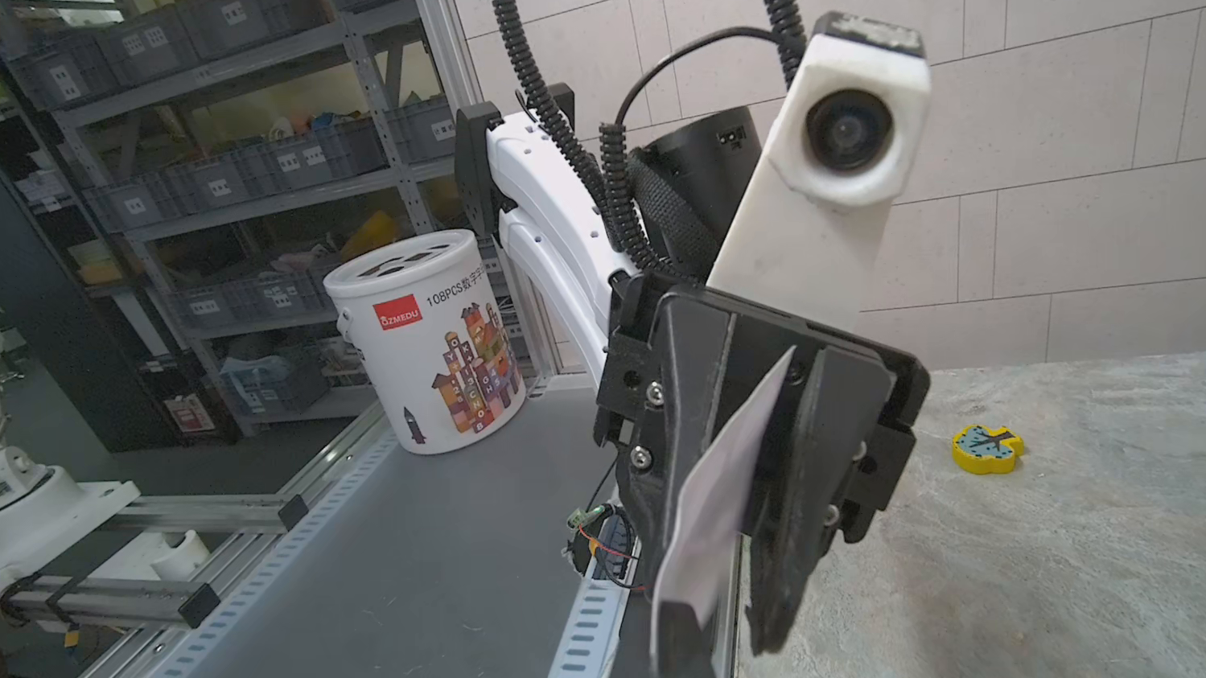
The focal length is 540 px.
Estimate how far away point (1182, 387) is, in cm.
50.8
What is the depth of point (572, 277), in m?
0.348
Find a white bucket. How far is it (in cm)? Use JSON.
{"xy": [416, 303], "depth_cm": 61.8}
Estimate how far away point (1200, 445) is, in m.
0.451
